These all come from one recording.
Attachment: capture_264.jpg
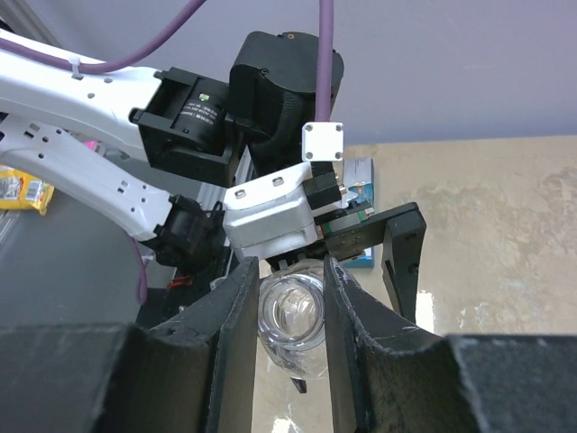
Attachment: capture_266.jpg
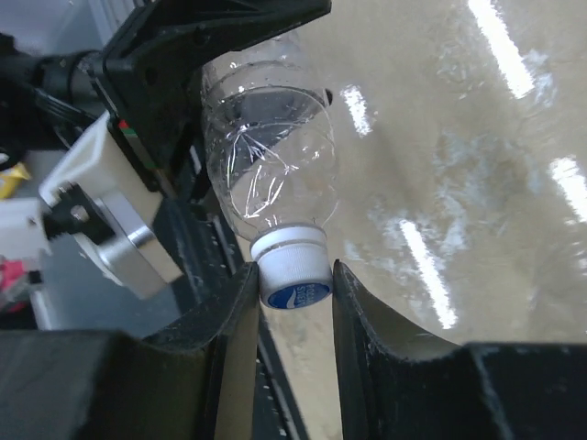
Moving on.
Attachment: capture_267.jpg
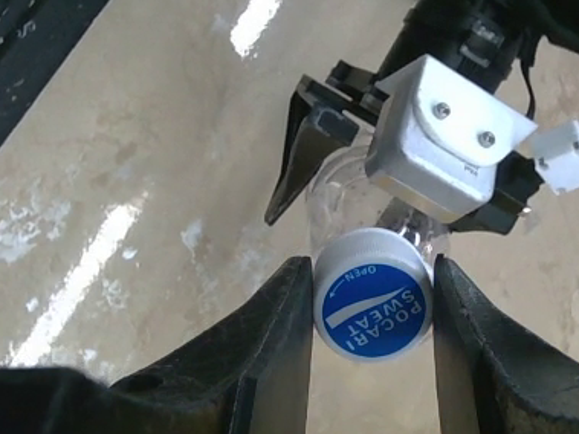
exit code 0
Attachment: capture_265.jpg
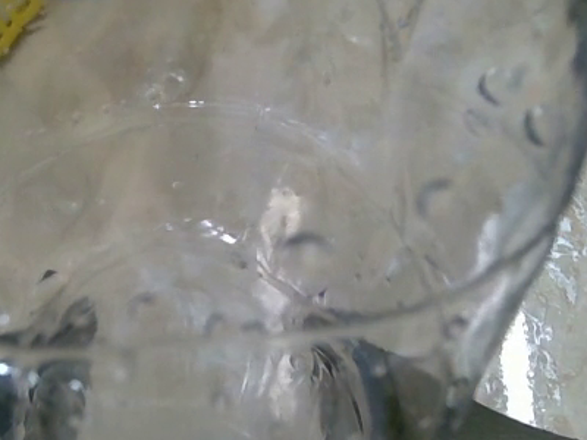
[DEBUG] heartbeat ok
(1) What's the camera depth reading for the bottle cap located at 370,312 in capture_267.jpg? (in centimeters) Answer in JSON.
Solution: {"value_cm": 13.6}
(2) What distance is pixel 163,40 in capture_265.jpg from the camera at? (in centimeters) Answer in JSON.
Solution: {"value_cm": 51.5}
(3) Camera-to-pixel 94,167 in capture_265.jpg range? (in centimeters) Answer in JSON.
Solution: {"value_cm": 47.7}
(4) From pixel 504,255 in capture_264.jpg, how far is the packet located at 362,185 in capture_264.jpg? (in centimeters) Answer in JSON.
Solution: {"value_cm": 22.9}
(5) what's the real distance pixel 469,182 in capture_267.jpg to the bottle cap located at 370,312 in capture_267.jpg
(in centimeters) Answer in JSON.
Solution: {"value_cm": 8.4}
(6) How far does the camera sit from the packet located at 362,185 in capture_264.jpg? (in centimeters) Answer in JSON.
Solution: {"value_cm": 57.2}
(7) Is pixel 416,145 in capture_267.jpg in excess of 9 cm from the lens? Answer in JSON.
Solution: {"value": true}
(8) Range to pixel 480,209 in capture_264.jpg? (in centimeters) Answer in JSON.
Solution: {"value_cm": 54.7}
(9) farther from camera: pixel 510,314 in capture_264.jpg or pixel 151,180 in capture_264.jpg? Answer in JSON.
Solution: {"value": "pixel 151,180 in capture_264.jpg"}
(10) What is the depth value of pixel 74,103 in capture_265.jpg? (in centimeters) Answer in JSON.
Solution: {"value_cm": 50.8}
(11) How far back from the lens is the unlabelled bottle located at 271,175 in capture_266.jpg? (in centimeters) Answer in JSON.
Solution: {"value_cm": 16.5}
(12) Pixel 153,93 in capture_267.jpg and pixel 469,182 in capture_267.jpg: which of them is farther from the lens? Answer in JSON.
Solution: {"value": "pixel 153,93 in capture_267.jpg"}
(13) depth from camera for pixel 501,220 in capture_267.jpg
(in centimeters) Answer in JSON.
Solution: {"value_cm": 26.8}
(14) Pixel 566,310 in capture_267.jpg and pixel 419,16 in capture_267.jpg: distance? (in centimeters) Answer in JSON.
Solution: {"value_cm": 51.6}
